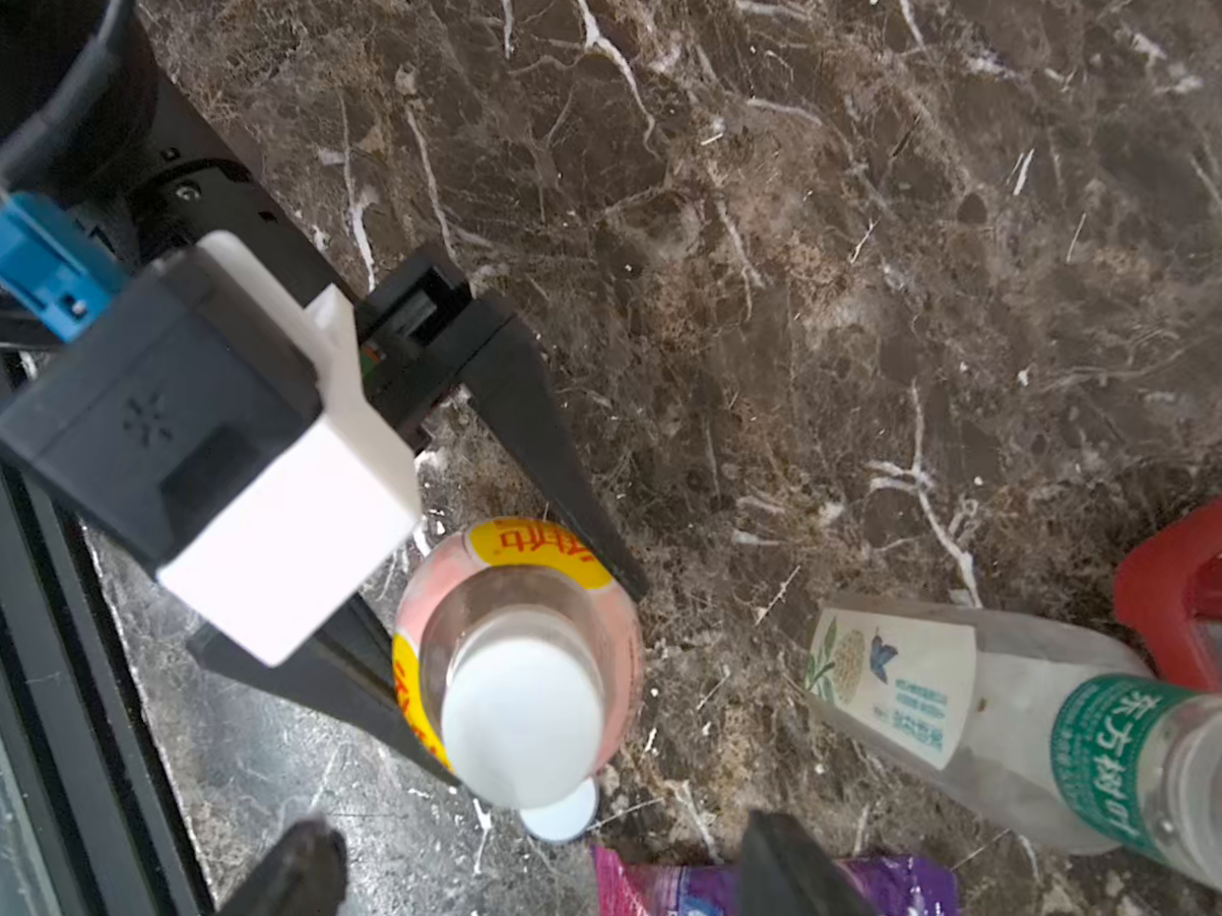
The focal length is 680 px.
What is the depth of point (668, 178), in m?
0.360
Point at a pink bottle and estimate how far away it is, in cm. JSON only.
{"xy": [569, 672], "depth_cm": 13.5}
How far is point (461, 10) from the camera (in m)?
0.368
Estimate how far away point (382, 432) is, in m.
0.097
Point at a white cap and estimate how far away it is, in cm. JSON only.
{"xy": [501, 753], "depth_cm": 13.7}
